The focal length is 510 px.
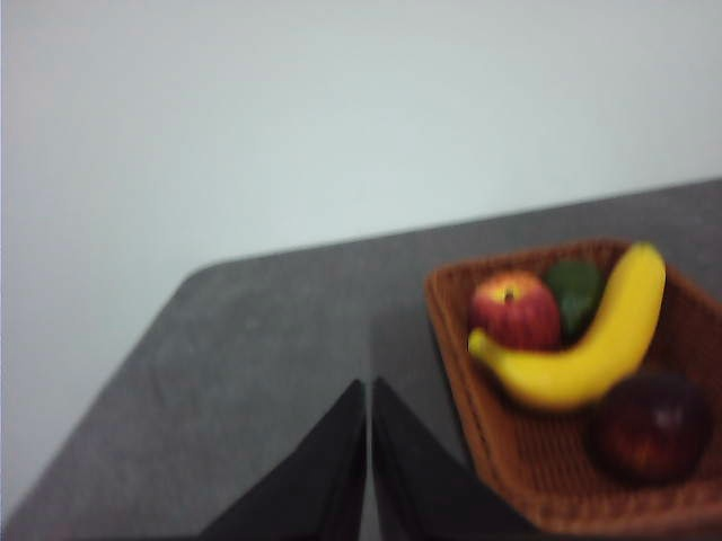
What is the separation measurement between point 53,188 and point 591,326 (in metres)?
0.688

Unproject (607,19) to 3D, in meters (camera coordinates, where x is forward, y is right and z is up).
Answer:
(0.645, 0.298, 0.316)

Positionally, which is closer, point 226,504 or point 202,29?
point 226,504

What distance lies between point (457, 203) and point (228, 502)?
0.514m

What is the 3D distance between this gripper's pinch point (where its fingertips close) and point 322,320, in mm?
436

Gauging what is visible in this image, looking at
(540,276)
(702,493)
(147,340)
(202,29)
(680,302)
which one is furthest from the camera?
(202,29)

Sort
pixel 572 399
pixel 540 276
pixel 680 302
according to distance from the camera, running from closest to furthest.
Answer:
1. pixel 572 399
2. pixel 680 302
3. pixel 540 276

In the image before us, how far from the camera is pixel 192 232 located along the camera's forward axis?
0.732m

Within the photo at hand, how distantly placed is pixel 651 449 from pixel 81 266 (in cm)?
74.3

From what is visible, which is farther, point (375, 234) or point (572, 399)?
point (375, 234)

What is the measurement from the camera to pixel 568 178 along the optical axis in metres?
0.731

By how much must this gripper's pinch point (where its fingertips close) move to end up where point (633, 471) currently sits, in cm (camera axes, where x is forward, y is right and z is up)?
(15.2, 14.0, -7.7)

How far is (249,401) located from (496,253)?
1.143 ft

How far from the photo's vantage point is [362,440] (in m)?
0.106

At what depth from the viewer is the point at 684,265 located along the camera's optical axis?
20.76 inches

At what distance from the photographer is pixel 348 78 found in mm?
658

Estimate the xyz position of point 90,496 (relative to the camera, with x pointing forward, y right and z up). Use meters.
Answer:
(0.374, -0.203, -0.164)

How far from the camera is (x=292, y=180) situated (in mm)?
710

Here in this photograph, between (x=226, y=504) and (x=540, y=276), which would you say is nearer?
(x=226, y=504)

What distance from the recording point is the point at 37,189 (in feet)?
2.283

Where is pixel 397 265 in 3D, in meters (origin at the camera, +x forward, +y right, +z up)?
(0.653, 0.036, 0.007)

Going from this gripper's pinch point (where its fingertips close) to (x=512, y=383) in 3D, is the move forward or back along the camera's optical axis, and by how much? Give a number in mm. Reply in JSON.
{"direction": "forward", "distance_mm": 208}

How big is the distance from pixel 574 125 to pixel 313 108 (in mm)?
354

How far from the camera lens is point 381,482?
107 millimetres

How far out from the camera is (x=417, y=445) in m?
0.089

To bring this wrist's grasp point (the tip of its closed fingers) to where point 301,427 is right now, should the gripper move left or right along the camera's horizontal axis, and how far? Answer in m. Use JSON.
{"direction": "left", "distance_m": 0.054}

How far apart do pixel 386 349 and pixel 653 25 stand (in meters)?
0.545
